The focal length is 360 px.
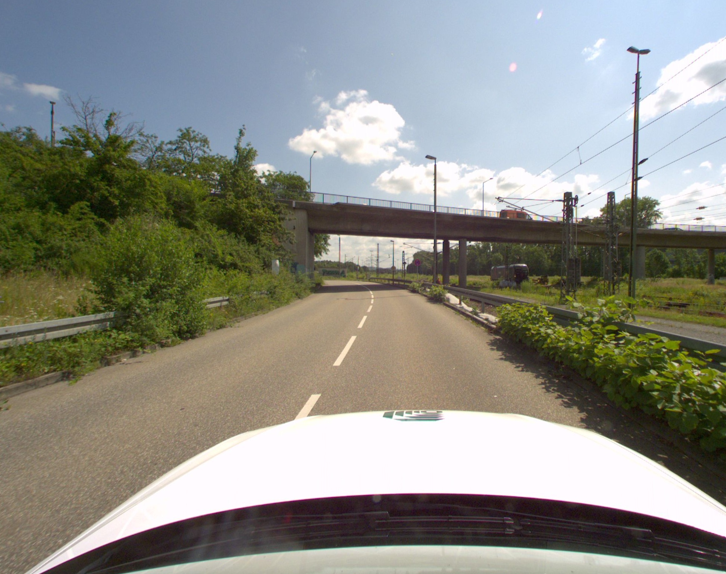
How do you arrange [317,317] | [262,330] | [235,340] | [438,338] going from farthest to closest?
[317,317] → [262,330] → [235,340] → [438,338]

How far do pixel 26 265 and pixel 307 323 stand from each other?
10.8 metres

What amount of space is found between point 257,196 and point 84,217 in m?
12.8

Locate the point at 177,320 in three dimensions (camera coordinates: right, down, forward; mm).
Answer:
(-4383, 780, 9452)

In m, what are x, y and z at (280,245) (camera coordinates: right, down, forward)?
(-5.76, -2.95, 26.99)

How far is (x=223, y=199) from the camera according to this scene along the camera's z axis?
24.6 m

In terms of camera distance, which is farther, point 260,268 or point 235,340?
point 260,268

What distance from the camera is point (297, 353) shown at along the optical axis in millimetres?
7429

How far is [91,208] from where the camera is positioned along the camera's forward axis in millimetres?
20654

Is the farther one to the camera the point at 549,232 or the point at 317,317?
the point at 549,232

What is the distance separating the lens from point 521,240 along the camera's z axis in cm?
5392

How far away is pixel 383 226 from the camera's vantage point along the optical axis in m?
39.6

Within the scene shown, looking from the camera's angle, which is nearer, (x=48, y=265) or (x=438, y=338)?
(x=438, y=338)

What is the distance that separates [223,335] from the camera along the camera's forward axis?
10.3 m

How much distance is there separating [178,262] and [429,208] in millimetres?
32207

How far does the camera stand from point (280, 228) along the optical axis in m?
27.4

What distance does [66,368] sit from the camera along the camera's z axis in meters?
6.54

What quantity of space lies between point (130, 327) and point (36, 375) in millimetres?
2287

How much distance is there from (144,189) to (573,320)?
886 inches

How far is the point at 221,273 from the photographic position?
53.0ft

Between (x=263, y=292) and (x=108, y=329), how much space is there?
9.77 metres

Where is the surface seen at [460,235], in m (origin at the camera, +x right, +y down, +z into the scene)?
(12.32, -6.29, 43.93)

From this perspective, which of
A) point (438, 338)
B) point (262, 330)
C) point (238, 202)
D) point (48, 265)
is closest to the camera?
point (438, 338)
